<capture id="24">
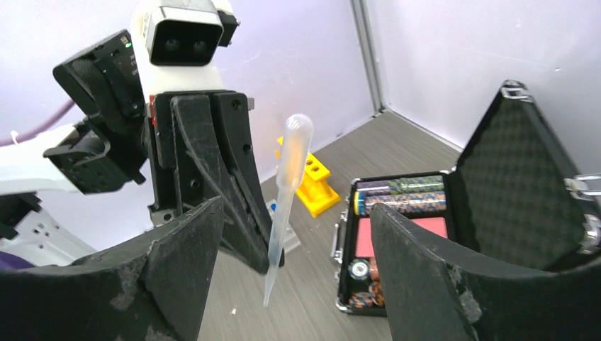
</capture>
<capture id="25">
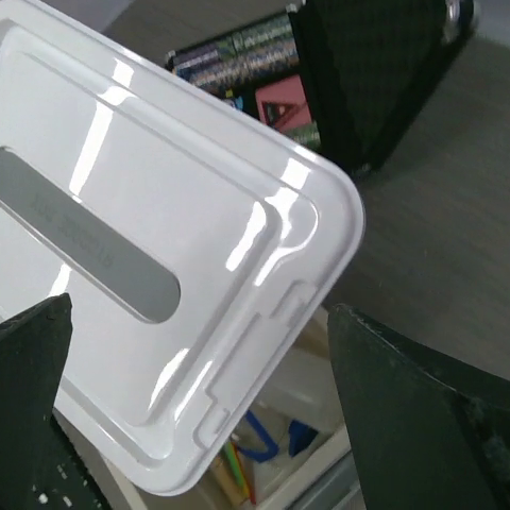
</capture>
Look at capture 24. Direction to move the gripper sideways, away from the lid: left.
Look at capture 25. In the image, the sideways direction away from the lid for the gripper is right.
